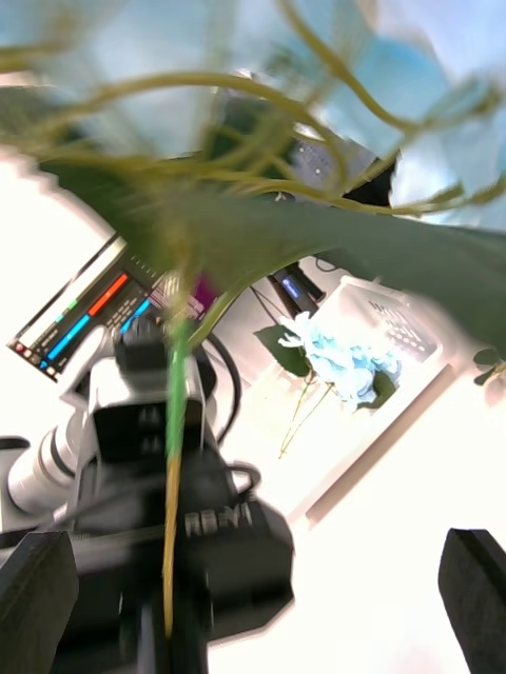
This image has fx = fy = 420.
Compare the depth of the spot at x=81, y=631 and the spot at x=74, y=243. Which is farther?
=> the spot at x=74, y=243
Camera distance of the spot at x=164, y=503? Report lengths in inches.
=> 7.1 inches
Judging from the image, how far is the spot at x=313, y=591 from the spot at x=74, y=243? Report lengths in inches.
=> 82.5 inches
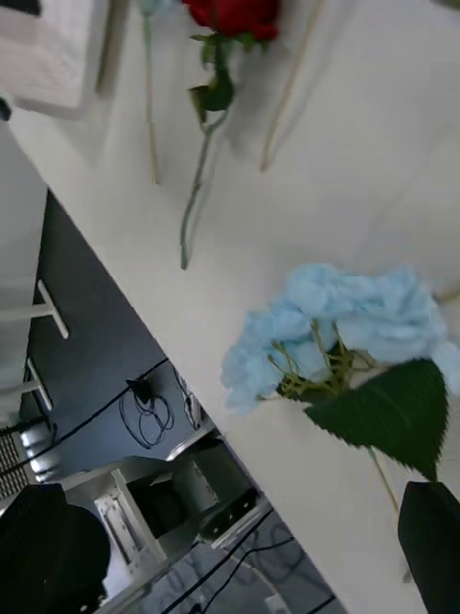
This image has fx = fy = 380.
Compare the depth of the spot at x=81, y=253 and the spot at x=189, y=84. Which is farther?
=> the spot at x=81, y=253
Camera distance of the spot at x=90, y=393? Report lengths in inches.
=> 108.3 inches
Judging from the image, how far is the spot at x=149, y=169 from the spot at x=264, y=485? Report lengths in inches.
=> 16.6 inches
